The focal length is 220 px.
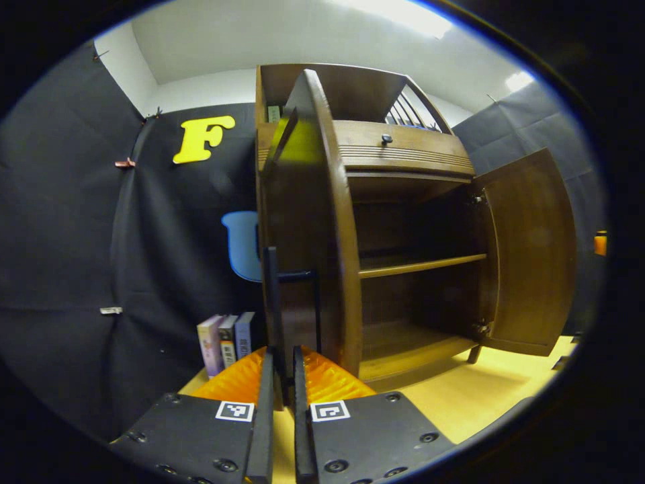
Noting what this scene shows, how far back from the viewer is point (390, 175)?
431 mm

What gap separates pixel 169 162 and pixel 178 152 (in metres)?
0.073

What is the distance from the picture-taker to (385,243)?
75.0 cm

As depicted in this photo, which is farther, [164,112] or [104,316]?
[164,112]

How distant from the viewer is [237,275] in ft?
2.484

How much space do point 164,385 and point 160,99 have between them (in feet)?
6.334

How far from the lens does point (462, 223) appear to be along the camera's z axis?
0.538 metres

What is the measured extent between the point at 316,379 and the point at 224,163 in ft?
3.165

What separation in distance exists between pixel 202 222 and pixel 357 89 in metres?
0.927

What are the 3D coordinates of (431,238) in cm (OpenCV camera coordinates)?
(39.5, -1.6, 70.9)

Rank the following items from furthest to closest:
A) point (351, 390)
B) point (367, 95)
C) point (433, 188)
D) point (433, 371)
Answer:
point (367, 95) → point (433, 188) → point (433, 371) → point (351, 390)

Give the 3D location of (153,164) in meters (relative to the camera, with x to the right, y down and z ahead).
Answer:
(-0.758, -0.424, 0.706)

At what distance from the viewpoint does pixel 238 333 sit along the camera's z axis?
1.536ft

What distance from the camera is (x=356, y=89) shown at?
0.704m

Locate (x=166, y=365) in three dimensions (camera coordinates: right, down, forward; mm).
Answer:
(-632, 614, 591)

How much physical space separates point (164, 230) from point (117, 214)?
0.255 m

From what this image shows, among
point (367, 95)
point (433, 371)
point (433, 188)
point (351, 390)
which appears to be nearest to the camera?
point (351, 390)

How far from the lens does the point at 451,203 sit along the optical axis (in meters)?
0.578

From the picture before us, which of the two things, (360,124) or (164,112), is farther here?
(164,112)

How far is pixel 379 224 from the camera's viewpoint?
0.752 metres

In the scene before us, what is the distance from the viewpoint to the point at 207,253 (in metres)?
0.739

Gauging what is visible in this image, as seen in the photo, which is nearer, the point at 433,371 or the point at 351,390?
the point at 351,390

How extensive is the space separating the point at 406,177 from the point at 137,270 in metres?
0.988
